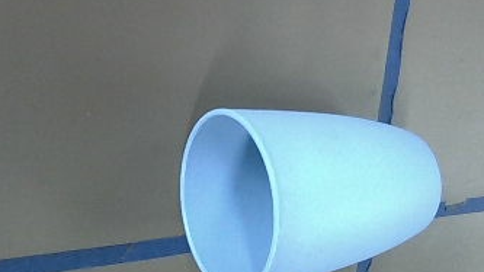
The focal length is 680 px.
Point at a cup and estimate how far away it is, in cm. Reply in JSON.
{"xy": [295, 195], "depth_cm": 26.4}
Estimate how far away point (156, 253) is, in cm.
32.7
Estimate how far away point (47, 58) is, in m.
0.278
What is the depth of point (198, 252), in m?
0.305
